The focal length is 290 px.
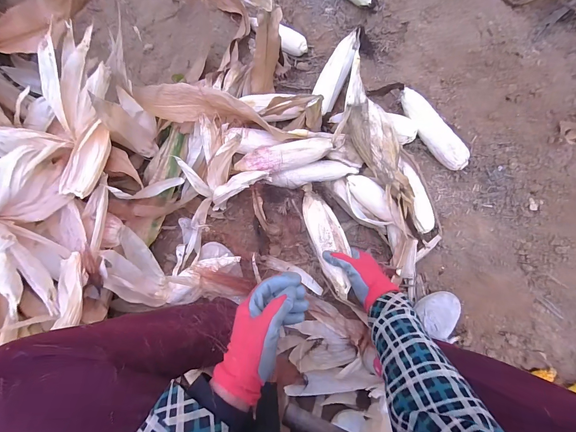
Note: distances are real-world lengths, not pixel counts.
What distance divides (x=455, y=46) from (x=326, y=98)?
28.9 cm

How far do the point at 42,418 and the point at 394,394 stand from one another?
0.391 m

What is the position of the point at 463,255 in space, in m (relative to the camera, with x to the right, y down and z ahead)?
(0.385, 0.087, 0.634)

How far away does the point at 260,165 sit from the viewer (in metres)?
0.622

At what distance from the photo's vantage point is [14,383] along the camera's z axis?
11.17 inches

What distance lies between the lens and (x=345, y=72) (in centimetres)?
68.3

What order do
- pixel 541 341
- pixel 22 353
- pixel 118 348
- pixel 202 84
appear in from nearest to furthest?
pixel 22 353 → pixel 118 348 → pixel 541 341 → pixel 202 84

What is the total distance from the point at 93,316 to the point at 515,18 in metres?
1.099

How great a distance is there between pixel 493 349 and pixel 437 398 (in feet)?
1.291

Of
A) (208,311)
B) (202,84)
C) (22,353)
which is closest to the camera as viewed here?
(22,353)

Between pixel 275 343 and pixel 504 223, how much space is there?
0.564m

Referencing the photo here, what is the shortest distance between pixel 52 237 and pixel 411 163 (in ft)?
2.467

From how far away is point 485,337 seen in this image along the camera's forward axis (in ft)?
2.030

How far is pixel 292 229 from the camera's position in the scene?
672mm

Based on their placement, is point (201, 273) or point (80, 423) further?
point (201, 273)

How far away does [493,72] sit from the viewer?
0.593 meters

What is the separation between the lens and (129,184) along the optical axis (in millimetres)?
685

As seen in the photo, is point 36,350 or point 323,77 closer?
point 36,350

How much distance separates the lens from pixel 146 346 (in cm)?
38.7

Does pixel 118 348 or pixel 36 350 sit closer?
pixel 36 350

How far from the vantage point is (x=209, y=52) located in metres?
0.817

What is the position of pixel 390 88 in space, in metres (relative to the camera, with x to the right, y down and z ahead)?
(0.231, -0.287, 0.653)

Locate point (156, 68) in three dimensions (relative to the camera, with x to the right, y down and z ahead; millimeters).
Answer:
(-383, -428, 841)
